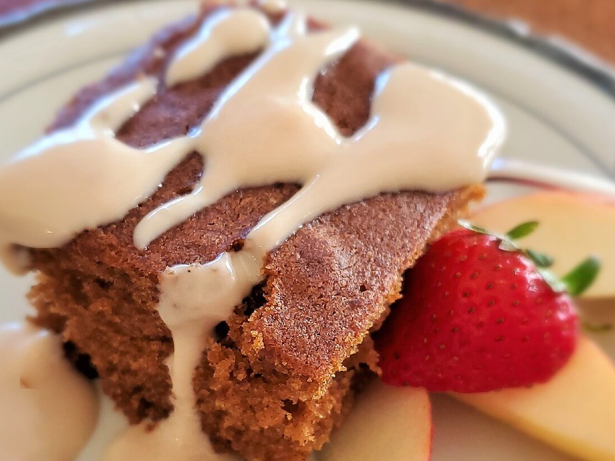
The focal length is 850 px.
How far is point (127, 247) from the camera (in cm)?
12.8
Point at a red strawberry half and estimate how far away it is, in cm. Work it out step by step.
Position in the image: (481, 315)
Opposite edges: (378, 349), (593, 278)
Size in the image = √((593 − 378)² + (349 − 278)²) = 226 px
Physical size ≈ 3.7 cm
Depth = focal length × physical size / size in the image = 850 × 3.7 / 226 = 13.9 cm
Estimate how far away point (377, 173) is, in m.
0.137
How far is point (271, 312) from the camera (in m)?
0.120
